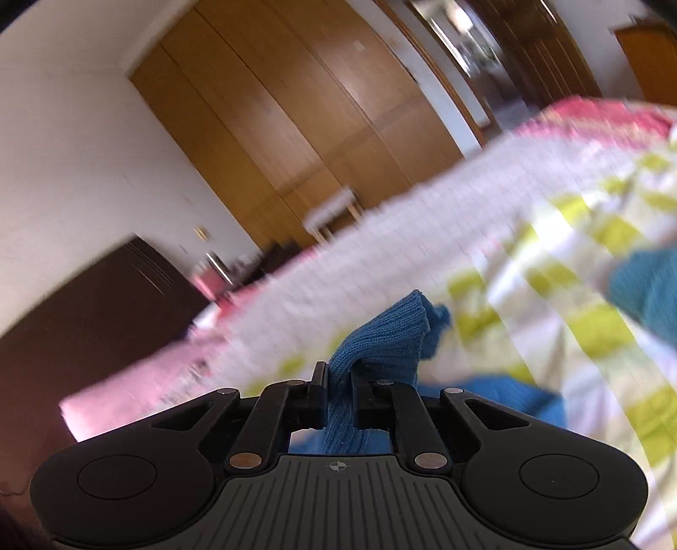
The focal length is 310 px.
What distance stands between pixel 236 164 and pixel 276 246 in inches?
32.24

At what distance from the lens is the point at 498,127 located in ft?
10.075

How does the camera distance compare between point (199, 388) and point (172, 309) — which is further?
point (172, 309)

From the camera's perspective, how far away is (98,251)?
3.990ft

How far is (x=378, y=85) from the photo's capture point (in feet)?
5.695

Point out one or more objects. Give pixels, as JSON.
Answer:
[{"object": "blue cuff", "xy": [389, 334]}]

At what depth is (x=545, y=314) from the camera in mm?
272

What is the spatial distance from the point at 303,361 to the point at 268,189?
75.97 inches

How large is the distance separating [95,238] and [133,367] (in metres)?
0.756

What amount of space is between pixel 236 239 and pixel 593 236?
2.312 m

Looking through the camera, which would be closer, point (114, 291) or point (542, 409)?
point (542, 409)

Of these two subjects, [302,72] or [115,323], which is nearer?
[115,323]

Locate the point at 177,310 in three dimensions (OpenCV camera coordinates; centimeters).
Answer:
(-77.6, 9.5, 136.5)

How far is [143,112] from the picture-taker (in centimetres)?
185.4

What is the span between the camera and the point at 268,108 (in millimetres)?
1892

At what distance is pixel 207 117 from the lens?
1958 millimetres

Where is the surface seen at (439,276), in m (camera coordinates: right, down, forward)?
(0.165, -0.024, 0.506)

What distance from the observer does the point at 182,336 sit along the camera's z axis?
1.307 metres
